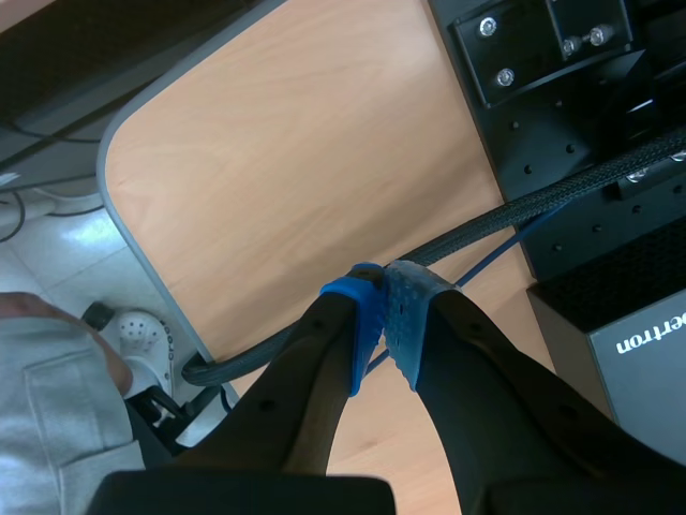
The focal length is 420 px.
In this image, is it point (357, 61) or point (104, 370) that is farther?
point (104, 370)

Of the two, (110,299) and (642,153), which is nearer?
(642,153)

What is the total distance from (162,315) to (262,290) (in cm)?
85.7

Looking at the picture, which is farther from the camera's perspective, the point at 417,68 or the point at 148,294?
the point at 148,294

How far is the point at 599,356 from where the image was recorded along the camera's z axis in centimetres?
23.4

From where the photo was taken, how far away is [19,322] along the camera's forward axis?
1.796 ft

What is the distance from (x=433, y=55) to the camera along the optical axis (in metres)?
0.256

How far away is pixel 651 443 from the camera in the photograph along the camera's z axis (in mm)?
250

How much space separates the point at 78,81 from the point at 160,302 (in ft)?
2.347

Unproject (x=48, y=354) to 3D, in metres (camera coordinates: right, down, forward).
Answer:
(-0.395, 0.118, 0.553)

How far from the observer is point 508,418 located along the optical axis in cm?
7.3

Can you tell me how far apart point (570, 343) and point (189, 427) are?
1041 millimetres

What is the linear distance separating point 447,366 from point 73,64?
464mm

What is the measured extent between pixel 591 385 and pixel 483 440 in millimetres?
218

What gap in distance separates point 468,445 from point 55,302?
1187 mm

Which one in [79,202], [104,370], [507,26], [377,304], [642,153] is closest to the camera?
[377,304]

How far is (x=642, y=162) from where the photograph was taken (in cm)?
21.4

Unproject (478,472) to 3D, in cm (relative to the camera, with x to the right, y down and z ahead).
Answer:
(2.6, 4.1, 8.3)

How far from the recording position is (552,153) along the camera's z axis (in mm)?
268

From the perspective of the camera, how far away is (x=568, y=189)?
23.1 cm

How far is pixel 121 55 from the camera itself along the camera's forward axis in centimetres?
39.9

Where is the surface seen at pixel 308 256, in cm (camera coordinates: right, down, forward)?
(-2.6, -0.6, 28.8)

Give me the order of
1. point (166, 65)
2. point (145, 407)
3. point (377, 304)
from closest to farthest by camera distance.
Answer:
point (377, 304) < point (166, 65) < point (145, 407)
